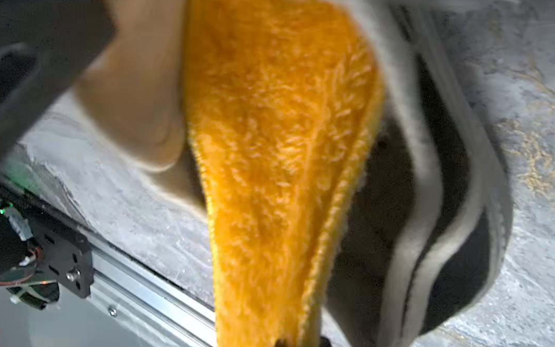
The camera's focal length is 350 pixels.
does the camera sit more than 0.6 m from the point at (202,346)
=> No.
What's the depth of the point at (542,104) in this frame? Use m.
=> About 0.134 m.
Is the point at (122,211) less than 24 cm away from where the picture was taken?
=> No.
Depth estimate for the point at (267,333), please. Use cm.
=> Approximately 9.5 cm.
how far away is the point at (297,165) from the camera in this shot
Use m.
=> Maybe 0.100 m.
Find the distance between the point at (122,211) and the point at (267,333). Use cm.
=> Approximately 24.7 cm.
